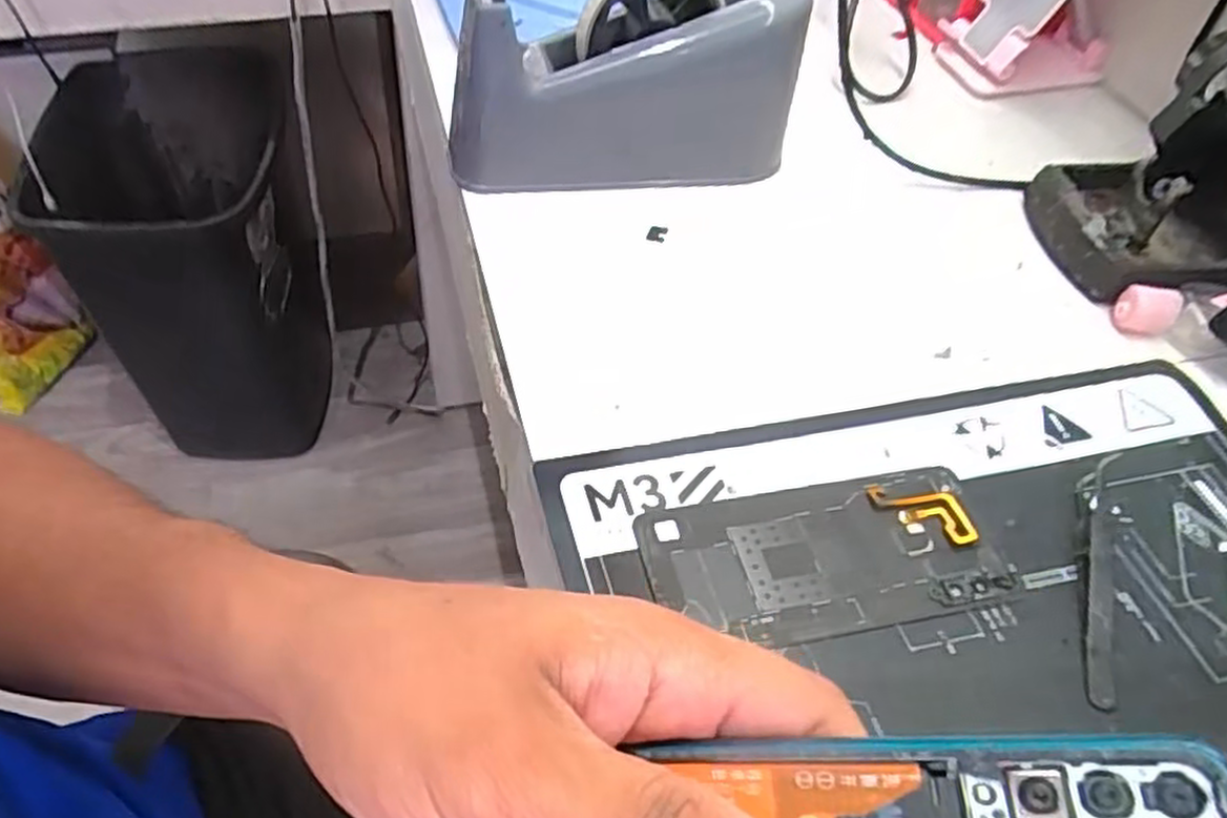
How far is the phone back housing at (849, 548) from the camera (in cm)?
33.0
